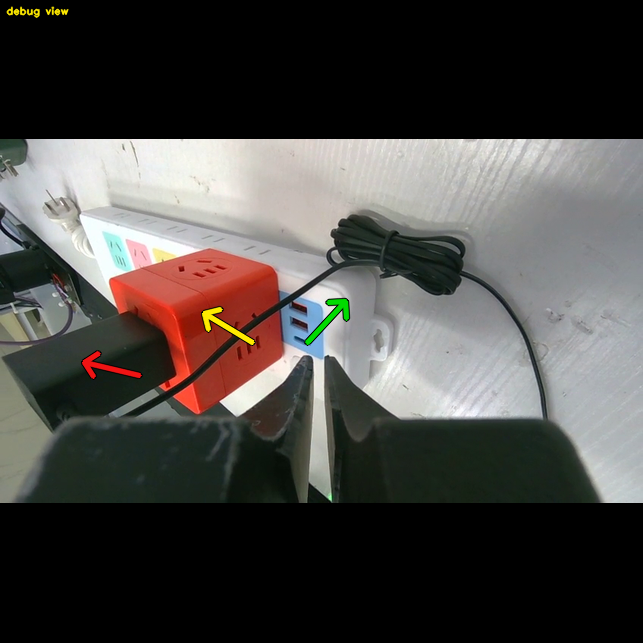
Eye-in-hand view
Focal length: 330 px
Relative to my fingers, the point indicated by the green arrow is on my right.
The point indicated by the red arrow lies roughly 3.6 inches from the fingertips.
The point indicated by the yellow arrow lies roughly 2.1 inches from the fingertips.
